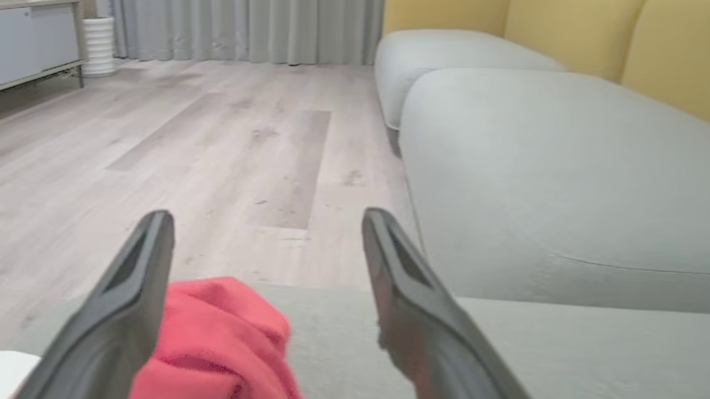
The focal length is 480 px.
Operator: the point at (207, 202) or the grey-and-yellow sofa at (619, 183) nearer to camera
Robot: the grey-and-yellow sofa at (619, 183)
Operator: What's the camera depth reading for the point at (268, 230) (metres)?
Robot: 1.23 metres
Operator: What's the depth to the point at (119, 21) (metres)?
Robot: 3.41 metres
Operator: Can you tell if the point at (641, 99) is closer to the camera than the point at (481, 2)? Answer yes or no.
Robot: yes
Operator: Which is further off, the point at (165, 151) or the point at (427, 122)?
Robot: the point at (165, 151)
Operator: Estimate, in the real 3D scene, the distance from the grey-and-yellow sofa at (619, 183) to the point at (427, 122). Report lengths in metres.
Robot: 0.55 metres
